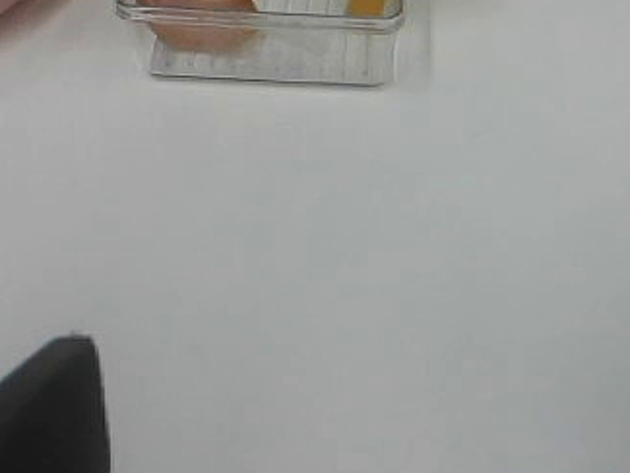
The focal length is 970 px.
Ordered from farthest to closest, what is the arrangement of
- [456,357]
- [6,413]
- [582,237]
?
[582,237], [456,357], [6,413]

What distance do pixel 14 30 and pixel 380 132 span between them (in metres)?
0.198

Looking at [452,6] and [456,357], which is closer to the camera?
[456,357]

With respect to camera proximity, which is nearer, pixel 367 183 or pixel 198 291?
pixel 198 291

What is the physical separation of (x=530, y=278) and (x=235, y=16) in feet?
0.576

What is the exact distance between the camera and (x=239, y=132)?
457mm

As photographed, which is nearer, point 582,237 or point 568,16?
point 582,237

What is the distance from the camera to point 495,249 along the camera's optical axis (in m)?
0.415

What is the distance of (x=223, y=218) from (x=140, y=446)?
4.12 inches

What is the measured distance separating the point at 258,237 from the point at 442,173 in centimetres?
8.9

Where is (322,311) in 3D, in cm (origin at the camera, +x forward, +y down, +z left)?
(40.1, 3.0, -0.3)

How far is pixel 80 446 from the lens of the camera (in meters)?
0.113

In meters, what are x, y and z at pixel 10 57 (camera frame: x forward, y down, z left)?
(0.488, -0.090, 0.152)

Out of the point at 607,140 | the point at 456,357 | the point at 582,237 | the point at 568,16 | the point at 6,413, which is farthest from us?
the point at 568,16

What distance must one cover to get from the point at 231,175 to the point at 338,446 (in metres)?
0.136

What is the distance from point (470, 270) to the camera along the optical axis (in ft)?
1.344

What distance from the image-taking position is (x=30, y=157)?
45.1cm

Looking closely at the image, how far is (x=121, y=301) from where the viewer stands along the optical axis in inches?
16.02

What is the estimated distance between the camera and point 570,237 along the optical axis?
418mm

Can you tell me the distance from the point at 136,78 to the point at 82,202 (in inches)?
3.01

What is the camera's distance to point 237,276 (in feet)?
1.351

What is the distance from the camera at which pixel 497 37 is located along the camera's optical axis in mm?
487

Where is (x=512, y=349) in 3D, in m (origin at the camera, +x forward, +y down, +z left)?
(0.388, 0.045, -0.079)
